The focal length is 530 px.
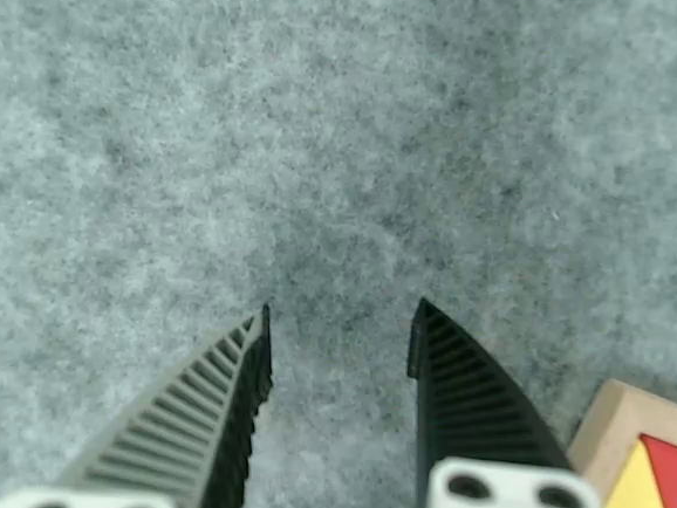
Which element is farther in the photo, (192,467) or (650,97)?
(650,97)

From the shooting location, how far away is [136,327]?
0.419 ft

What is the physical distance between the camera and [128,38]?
0.118 metres

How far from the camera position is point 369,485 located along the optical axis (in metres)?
0.143

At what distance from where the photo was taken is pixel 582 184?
0.139 meters

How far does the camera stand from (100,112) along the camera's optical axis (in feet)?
0.390

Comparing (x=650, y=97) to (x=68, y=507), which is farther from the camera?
(x=650, y=97)

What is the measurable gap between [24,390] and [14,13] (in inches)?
3.39

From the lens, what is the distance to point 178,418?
8.7 cm

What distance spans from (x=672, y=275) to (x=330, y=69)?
0.107 meters

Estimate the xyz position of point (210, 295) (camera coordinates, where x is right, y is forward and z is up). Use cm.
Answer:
(-3.2, 13.0, -1.0)

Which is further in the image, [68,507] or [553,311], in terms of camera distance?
[553,311]

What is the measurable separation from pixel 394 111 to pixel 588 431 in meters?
0.102

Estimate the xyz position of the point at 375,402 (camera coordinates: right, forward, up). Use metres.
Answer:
(0.010, 0.139, -0.039)

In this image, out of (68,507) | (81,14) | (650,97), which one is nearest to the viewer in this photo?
(68,507)

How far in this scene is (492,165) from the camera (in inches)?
5.30

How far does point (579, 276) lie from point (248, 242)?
0.287ft

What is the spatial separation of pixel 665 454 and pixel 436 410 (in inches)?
3.53

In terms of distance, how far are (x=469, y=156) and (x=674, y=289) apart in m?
0.070

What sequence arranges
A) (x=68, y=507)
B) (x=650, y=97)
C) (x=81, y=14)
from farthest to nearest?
(x=650, y=97) → (x=81, y=14) → (x=68, y=507)

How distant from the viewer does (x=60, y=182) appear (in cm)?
12.0

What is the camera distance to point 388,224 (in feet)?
0.436

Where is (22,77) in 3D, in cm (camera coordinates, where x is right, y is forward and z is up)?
(-7.0, 11.5, 3.9)
